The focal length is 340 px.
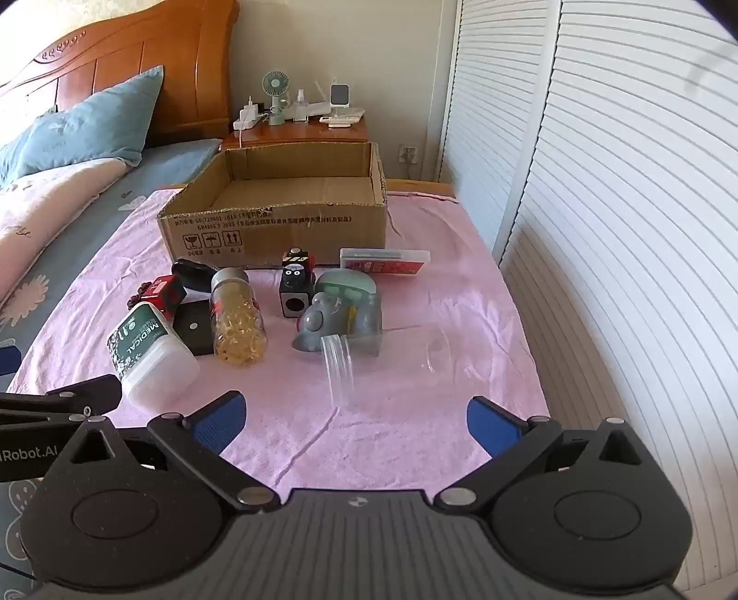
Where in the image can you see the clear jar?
(383, 361)

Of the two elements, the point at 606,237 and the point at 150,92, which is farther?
the point at 150,92

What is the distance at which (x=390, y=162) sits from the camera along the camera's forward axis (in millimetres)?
1378

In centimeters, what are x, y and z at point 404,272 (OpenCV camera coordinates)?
(4.7, -4.7, 36.1)

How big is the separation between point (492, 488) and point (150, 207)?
626 millimetres

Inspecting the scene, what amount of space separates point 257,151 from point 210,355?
14.55 inches

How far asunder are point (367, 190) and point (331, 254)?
0.184 meters

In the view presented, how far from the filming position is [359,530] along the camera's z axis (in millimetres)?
48

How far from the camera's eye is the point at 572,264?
47.8 centimetres

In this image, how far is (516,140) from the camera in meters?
0.668

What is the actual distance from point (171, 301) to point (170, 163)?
82.4cm

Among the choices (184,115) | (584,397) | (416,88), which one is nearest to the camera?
(584,397)

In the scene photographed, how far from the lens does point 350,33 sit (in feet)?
3.184

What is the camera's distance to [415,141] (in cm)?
130.9

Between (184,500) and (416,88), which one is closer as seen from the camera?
(184,500)

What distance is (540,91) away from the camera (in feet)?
1.577

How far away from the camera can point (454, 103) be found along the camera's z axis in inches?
42.49

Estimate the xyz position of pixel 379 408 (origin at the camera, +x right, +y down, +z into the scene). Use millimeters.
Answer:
(15, 69, 256)
